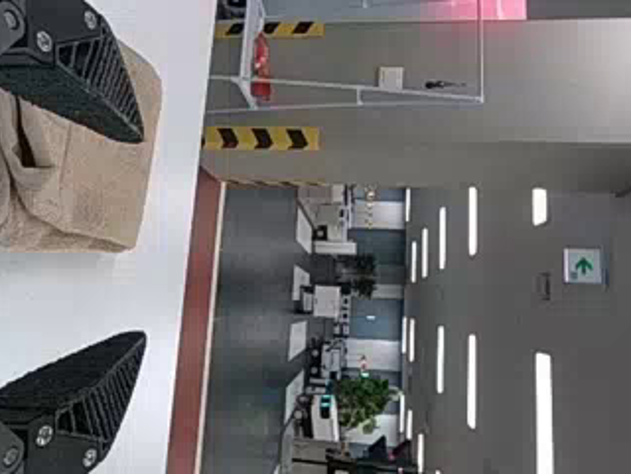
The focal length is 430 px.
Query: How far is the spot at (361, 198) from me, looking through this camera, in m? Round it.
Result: 12.2 m
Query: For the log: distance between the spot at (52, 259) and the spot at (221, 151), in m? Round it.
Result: 2.1 m
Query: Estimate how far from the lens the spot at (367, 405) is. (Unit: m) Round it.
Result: 8.8 m
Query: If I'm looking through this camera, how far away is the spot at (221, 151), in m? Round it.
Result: 2.4 m
